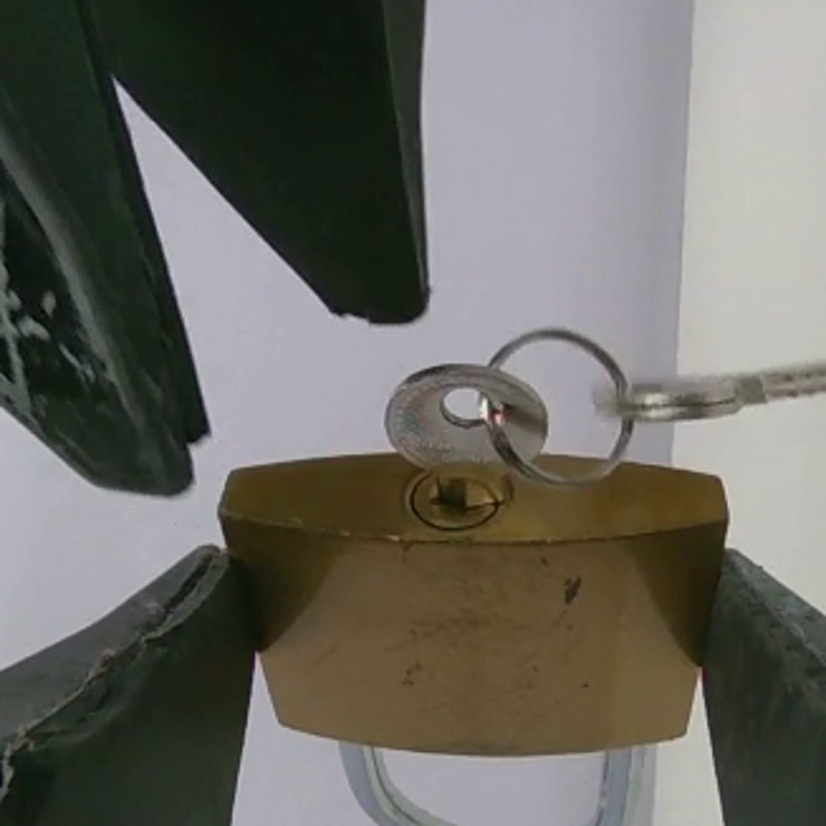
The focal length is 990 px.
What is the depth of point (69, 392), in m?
0.09
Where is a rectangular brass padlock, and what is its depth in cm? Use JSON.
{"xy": [466, 610], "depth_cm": 13.1}
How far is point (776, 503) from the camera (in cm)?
52.7
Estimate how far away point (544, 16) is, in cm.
70.3
